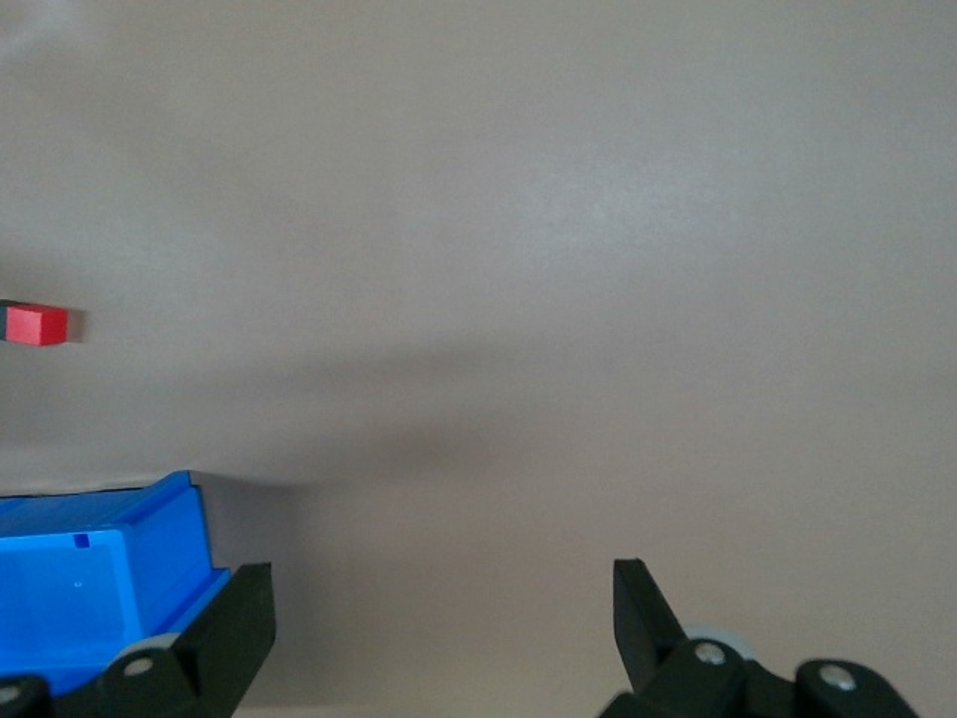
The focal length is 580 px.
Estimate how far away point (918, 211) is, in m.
0.537
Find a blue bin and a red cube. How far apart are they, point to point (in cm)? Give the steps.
Blue bin: at (141, 579), depth ≈ 50.4 cm
Red cube: at (38, 325), depth ≈ 57.1 cm
Difference across the image ≈ 26.9 cm
Depth difference = 57.1 - 50.4 = 6.7 cm
Total distance = √(difference across the image² + depth difference²) = √(26.9² + 6.7²) = 27.7 cm
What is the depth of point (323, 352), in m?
0.595
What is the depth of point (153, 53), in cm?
56.0
